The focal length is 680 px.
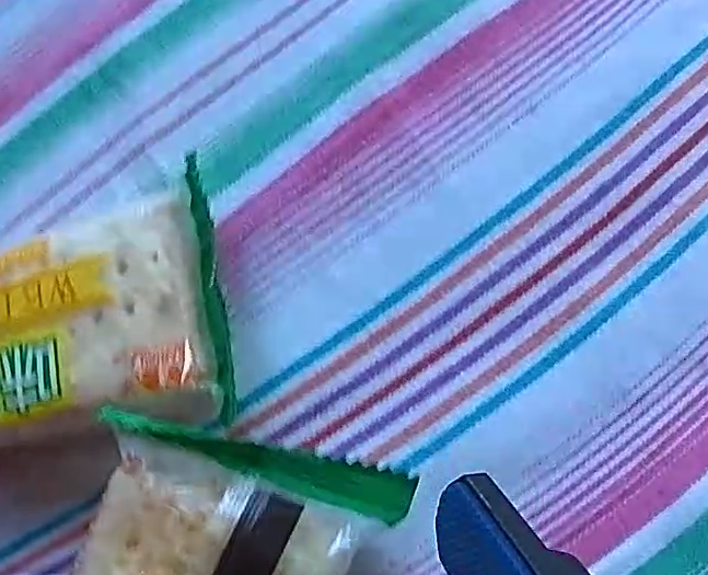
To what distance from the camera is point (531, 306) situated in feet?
0.470

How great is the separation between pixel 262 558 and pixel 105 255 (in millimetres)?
74

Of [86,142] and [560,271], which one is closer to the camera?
[560,271]

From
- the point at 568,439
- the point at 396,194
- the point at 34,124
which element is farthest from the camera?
the point at 34,124

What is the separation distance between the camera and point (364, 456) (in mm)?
140

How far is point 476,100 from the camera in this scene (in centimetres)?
15.7

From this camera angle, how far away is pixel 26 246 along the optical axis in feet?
0.475

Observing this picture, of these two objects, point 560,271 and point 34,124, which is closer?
point 560,271

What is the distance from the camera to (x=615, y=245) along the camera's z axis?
0.144 m

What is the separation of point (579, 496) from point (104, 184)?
13.9 centimetres

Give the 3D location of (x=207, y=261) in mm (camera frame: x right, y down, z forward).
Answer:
(-31, -6, 142)

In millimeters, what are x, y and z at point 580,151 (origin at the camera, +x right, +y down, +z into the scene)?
(55, -31, 150)

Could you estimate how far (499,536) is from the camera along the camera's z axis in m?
0.098

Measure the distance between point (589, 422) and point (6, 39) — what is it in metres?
0.201

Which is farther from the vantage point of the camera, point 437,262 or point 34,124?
point 34,124

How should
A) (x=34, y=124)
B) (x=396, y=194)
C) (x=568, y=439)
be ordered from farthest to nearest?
(x=34, y=124)
(x=396, y=194)
(x=568, y=439)

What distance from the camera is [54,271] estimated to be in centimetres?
14.1

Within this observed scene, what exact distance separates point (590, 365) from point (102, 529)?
0.105 metres

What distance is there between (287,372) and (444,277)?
0.041m

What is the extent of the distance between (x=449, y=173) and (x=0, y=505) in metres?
0.138

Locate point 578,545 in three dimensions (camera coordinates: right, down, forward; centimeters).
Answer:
(5.0, 5.2, 12.8)

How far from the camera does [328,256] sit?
0.504 feet

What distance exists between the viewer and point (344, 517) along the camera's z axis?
0.403 feet
